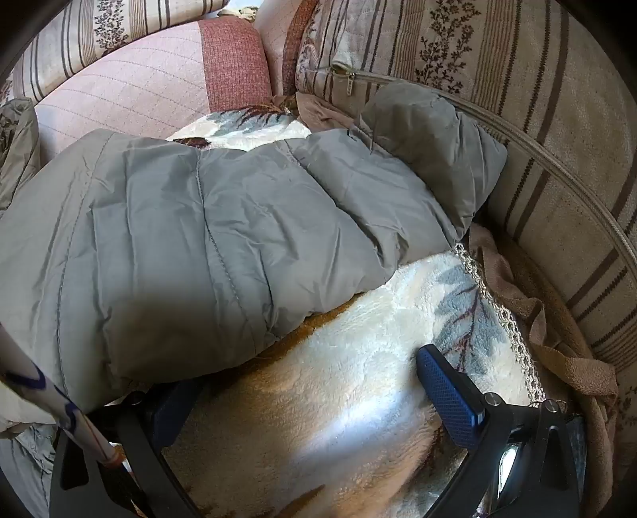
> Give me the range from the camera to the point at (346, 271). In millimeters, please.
99 mm.
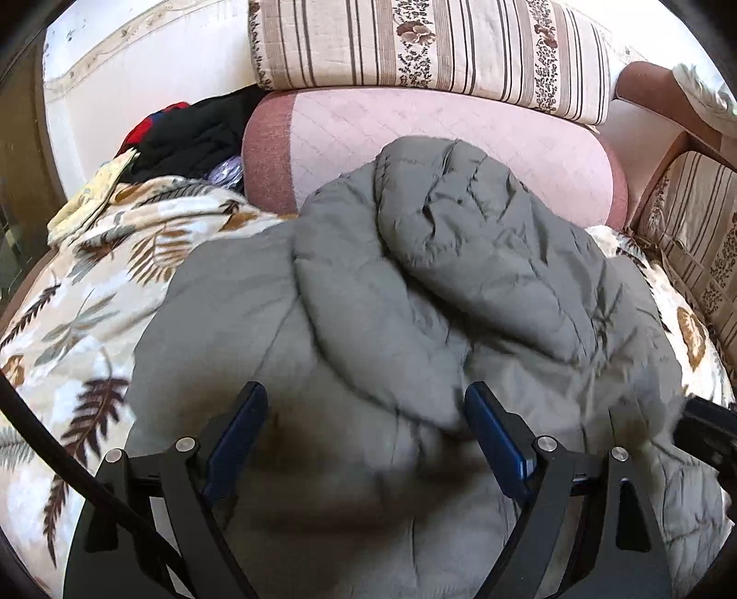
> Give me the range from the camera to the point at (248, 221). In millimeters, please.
380 mm.
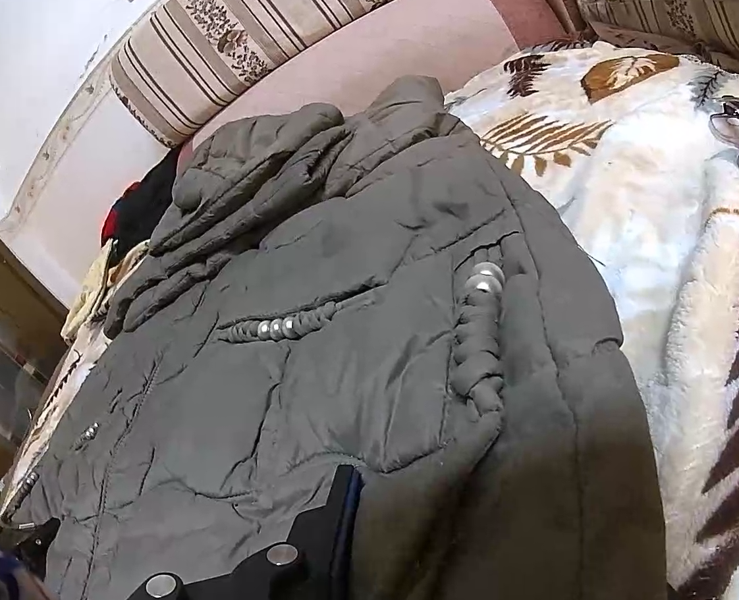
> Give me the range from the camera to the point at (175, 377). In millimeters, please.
238 mm.
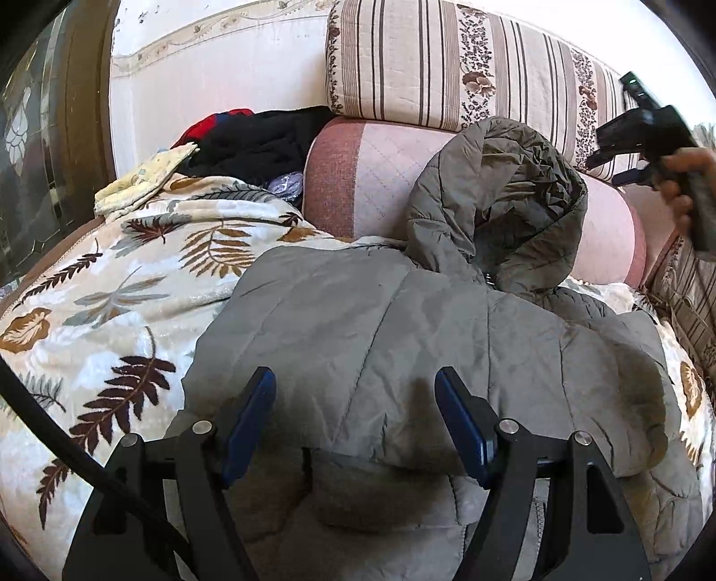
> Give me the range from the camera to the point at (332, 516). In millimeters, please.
103 mm.
